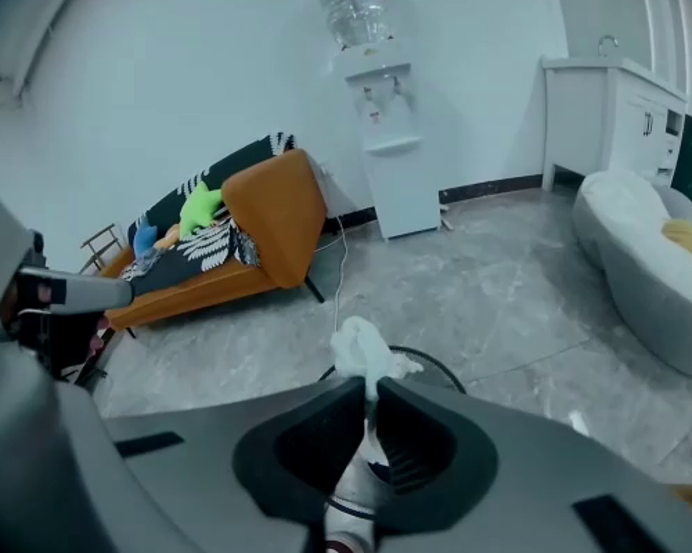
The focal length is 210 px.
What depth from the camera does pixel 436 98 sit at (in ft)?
2.53

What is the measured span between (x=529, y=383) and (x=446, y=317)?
29.8 centimetres

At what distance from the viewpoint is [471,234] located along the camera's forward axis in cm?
84.1

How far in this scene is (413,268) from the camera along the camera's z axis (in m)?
0.80

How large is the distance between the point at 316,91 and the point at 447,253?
0.98m

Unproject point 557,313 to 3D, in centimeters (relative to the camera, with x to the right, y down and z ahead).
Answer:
(62.3, 11.3, 43.4)

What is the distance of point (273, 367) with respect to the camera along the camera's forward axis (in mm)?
677

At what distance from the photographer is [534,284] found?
1.752 ft

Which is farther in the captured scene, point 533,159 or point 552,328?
point 533,159

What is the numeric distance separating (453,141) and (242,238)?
1090 millimetres

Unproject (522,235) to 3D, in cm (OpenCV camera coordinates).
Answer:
(76.7, -18.2, 71.4)

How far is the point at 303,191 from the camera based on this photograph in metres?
0.88

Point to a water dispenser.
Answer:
(384, 136)

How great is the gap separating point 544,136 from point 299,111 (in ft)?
4.53

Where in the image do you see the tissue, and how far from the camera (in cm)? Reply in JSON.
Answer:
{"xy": [360, 346], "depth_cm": 11.1}

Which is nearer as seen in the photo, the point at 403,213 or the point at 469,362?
the point at 469,362

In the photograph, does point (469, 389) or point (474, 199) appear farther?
point (474, 199)

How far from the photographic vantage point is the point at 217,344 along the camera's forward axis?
861 millimetres

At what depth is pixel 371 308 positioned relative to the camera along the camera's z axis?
0.72m
